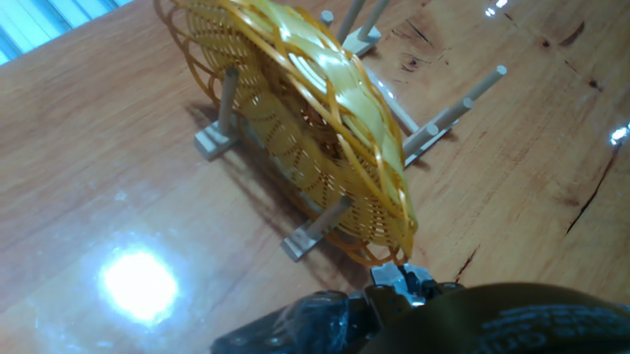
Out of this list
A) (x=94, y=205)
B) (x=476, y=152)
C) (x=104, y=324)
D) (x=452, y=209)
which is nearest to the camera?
(x=104, y=324)

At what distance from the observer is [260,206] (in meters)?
0.37

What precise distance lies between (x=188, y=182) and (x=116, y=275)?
8.8 centimetres

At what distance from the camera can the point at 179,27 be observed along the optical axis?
1.339 feet

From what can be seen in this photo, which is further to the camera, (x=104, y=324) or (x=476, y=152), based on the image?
(x=476, y=152)

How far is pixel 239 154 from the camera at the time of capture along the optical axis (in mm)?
384

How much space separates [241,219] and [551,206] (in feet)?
1.02

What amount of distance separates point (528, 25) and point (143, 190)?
46.4 centimetres

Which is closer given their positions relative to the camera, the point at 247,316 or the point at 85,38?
the point at 247,316

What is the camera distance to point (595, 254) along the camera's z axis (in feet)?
1.47

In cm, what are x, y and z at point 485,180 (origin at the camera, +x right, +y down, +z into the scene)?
(16.2, 0.0, 44.2)

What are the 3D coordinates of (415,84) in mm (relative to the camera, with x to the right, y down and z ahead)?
(97, -99, 458)

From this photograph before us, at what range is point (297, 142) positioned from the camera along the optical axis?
34.6 centimetres

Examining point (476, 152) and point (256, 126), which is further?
point (476, 152)

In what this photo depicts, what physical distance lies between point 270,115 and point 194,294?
0.15m

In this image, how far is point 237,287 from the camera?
0.35 meters

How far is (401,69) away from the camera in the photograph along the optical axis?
0.46 metres

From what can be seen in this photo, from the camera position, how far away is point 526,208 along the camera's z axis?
44.3 centimetres

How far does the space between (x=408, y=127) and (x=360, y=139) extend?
252mm

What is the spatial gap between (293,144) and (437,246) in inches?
6.46

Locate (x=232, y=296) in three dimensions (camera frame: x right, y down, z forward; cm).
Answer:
(-6.9, 9.0, 34.5)

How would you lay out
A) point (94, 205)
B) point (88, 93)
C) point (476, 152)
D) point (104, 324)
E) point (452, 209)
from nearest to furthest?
point (104, 324)
point (94, 205)
point (88, 93)
point (452, 209)
point (476, 152)

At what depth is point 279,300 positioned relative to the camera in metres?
0.35
